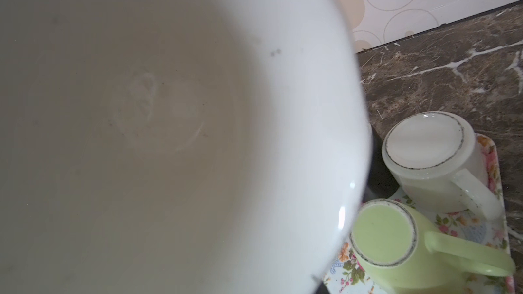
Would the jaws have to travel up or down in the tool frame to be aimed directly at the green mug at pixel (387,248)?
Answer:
Down
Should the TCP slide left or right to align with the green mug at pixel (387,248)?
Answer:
Right
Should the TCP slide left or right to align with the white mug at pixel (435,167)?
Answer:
Right
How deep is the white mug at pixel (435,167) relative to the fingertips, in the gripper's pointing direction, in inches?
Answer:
About 4.7 in
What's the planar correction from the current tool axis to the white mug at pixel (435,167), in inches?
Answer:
Right: 6.7 in, then down: 1.0 in
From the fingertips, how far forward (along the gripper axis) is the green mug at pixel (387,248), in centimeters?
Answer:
About 6.9 cm
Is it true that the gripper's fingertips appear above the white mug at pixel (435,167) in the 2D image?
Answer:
No
